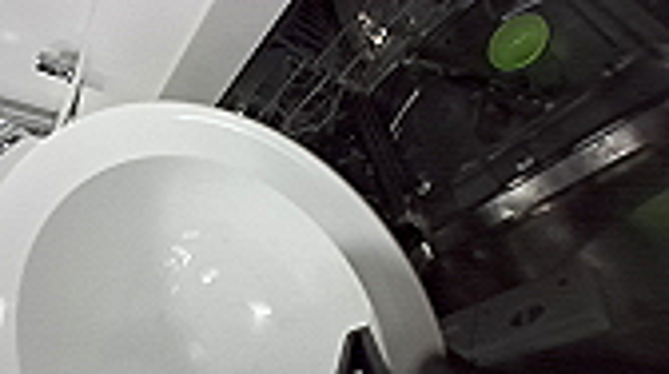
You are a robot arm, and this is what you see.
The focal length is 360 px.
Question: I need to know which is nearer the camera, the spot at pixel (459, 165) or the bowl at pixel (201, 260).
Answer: The bowl at pixel (201, 260)

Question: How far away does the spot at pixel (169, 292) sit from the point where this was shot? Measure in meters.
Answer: 0.188 meters

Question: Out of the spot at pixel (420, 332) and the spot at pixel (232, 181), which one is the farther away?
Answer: The spot at pixel (232, 181)

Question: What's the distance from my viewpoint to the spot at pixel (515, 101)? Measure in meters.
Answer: 0.672 meters

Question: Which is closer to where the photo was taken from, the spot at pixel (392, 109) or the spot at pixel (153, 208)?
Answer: The spot at pixel (153, 208)

